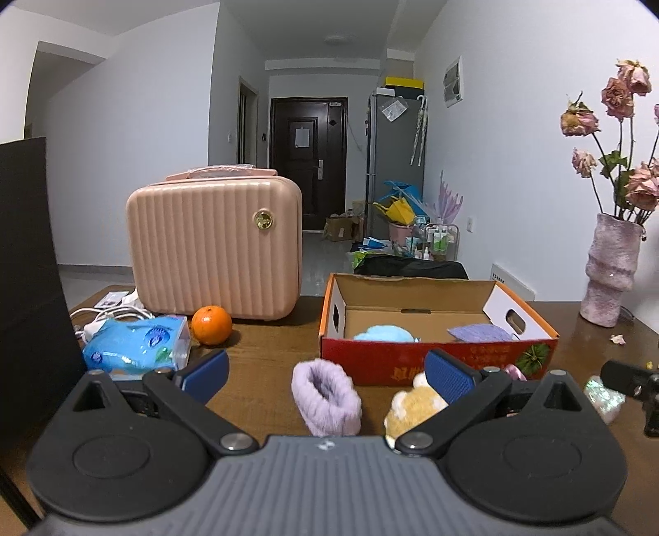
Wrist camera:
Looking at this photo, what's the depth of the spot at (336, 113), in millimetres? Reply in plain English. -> The camera is 4269 mm from the spot at (336, 113).
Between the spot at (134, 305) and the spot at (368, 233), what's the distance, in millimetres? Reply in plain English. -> The distance is about 2848 mm.
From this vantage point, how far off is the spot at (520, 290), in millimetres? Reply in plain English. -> 1186 mm.
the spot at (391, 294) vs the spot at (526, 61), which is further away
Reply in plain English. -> The spot at (526, 61) sits farther back.
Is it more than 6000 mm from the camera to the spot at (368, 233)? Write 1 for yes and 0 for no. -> 0
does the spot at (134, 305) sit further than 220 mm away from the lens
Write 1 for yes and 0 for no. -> 1
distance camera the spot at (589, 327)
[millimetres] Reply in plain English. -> Maybe 484 mm.
